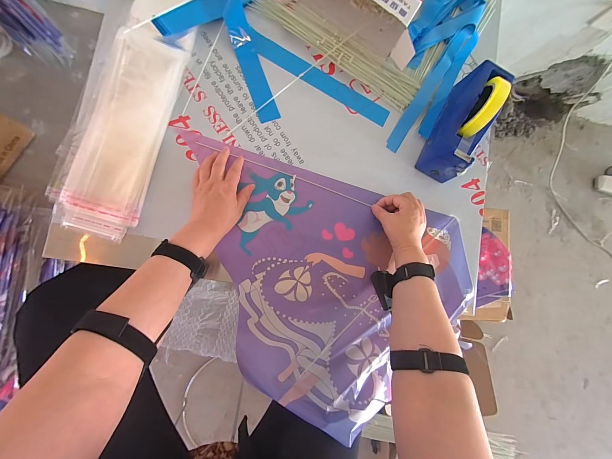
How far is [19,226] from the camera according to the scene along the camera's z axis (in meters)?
0.77

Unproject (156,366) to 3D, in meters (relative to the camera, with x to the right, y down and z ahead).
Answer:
(-0.473, 0.432, 0.824)

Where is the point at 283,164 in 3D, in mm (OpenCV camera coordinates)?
(-43, -125, 500)

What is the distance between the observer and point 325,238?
498 millimetres

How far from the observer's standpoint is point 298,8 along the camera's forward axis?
0.52 metres

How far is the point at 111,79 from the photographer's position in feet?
1.45

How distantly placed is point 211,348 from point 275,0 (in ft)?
3.08

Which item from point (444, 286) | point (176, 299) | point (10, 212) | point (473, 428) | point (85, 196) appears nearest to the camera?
point (473, 428)

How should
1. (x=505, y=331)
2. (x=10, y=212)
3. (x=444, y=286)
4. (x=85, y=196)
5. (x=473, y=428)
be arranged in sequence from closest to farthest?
1. (x=473, y=428)
2. (x=85, y=196)
3. (x=444, y=286)
4. (x=10, y=212)
5. (x=505, y=331)

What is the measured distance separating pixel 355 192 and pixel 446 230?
7.72 inches

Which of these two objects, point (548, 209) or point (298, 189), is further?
point (548, 209)

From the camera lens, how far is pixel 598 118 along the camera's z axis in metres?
1.05

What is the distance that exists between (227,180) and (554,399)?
1400 mm

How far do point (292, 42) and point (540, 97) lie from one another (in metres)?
1.26

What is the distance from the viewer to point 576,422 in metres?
0.99

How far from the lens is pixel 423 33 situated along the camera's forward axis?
544mm

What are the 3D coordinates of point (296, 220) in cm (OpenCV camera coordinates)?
(-1.8, -1.7, 49.4)

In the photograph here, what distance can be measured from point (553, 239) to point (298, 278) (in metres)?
1.18

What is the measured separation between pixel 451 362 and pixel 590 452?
130.3 centimetres

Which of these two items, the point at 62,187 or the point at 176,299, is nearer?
the point at 176,299

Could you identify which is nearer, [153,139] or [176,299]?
[176,299]

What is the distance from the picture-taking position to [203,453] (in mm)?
465

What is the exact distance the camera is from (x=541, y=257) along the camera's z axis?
3.484 feet
